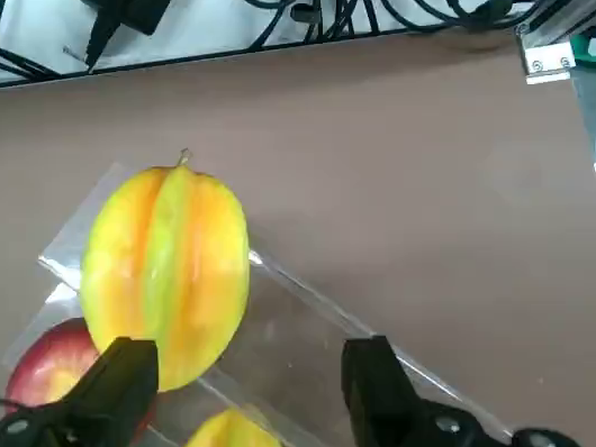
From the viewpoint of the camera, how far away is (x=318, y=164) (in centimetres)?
40.9

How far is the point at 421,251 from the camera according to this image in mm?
412

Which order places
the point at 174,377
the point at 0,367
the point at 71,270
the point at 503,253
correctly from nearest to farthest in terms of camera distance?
1. the point at 174,377
2. the point at 71,270
3. the point at 0,367
4. the point at 503,253

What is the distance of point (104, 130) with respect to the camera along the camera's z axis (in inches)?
15.36

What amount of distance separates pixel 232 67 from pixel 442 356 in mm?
333

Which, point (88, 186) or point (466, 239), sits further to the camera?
point (466, 239)

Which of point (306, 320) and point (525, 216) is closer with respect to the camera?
point (306, 320)

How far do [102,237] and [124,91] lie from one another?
256mm

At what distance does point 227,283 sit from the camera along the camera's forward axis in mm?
195

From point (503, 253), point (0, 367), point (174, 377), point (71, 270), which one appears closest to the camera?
point (174, 377)

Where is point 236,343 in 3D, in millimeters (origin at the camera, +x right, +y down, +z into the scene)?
(-55, 106, 386)

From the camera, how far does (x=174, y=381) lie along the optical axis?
0.621 feet

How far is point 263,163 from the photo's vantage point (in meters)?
0.404

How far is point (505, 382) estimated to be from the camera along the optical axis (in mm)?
409

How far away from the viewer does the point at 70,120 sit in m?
0.387

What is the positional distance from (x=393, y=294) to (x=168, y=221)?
0.272 metres

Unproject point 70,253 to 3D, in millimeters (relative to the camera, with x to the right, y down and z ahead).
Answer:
(-126, 17, 236)

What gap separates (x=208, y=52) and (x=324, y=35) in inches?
4.47

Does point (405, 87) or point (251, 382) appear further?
point (405, 87)

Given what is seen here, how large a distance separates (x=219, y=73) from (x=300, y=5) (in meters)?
0.099

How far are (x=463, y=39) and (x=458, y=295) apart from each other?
25.5 cm

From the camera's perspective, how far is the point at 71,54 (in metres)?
0.396

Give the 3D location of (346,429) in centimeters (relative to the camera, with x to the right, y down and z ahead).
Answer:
(4.3, 18.2, 38.9)
